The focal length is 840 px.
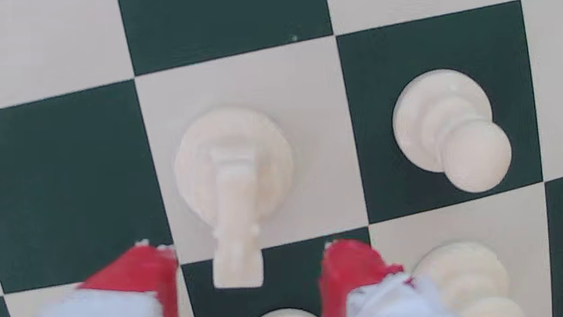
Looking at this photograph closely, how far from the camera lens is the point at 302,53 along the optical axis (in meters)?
0.150

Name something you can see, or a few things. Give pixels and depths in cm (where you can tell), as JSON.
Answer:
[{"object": "small cream-white plastic knight", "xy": [235, 176]}, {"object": "cream pawn", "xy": [447, 131], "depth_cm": 13.2}]

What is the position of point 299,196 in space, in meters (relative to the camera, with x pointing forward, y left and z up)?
(0.157, -0.003, -0.007)

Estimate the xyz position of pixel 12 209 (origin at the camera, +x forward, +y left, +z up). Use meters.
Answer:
(0.153, 0.051, -0.010)

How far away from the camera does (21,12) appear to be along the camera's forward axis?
0.144 meters

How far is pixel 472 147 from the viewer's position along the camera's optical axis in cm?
12.7

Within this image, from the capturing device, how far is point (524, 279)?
165 millimetres

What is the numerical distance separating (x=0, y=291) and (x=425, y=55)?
94 millimetres

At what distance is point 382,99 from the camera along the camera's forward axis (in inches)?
6.01

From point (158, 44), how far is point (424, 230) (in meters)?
0.062

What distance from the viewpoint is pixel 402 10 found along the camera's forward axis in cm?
14.9

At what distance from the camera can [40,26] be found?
14.5cm

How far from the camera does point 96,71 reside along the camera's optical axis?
0.484 feet

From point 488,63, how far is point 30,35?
85mm

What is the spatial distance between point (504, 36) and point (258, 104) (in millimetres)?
48
